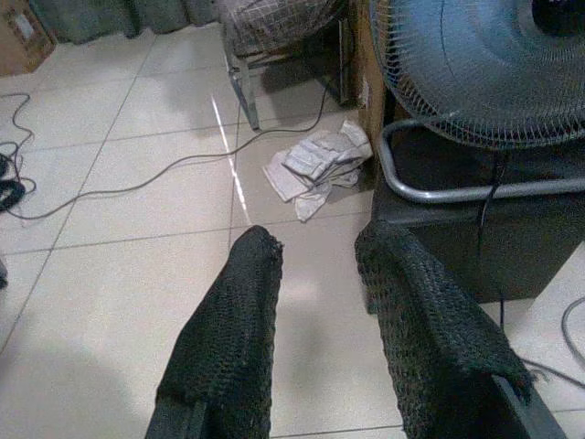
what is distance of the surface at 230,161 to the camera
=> 126.3 cm.
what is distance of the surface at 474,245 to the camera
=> 67.4 cm.
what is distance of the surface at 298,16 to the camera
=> 111.4 cm.
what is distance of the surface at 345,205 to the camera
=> 107.5 cm.
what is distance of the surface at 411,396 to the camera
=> 7.0 cm.
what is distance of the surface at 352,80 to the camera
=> 131.3 cm.
